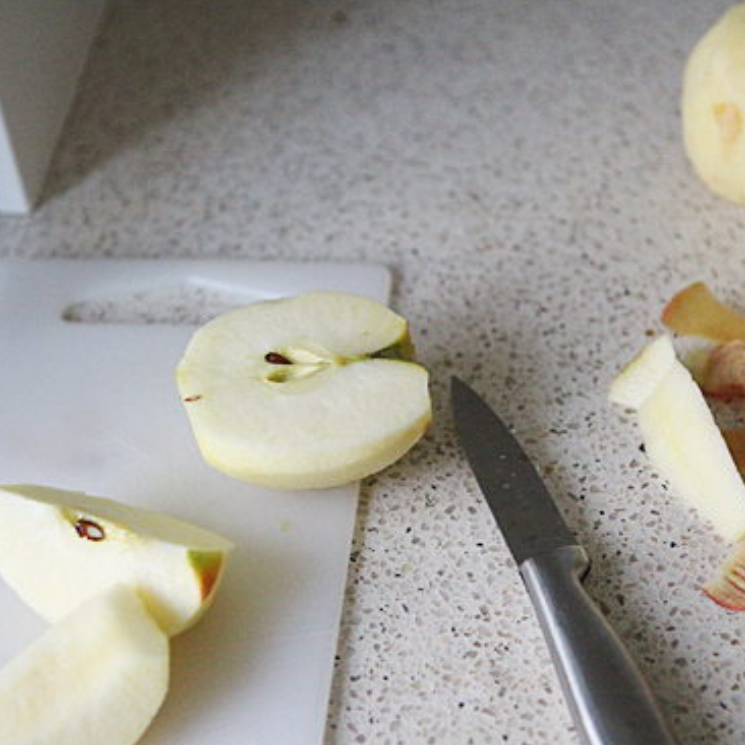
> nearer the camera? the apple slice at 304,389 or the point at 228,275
That's the apple slice at 304,389.
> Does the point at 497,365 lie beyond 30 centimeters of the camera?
Yes
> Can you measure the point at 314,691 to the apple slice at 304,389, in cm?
About 9.5 centimeters.
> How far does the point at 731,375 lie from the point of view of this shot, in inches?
Its depth is about 23.3 inches.
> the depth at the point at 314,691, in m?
Its depth is about 0.527 meters.
